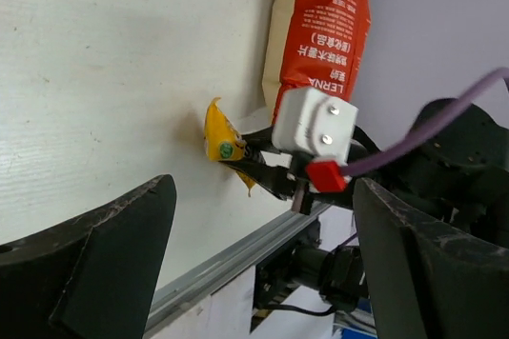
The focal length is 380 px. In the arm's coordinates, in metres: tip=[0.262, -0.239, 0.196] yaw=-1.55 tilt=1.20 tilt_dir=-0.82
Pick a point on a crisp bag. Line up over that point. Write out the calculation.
Crisp bag: at (319, 20)
Going straight down, the gripper lands at: (19, 141)
Offset right in the picture ≈ 0.277 m
Offset up in the picture ≈ 0.091 m
Picture right, in the arm's axes = (cos(yaw), sin(yaw)) = (cos(-1.55), sin(-1.55)) = (0.021, -1.000)
Picture up, in the arm's axes = (-sin(yaw), cos(yaw)) = (1.000, 0.021)
Move = offset right · picture right + offset up · picture up = 0.277 · (0.021, -1.000) + 0.091 · (1.000, 0.021) = (0.097, -0.275) m
Target = tip + move = (0.262, -0.239) + (0.097, -0.275) = (0.359, -0.514) m
Distance to move = √(0.097² + (-0.275)²) = 0.292 m
Lined up before moving (within 0.02 m)? 0.292 ≥ 0.02, so no
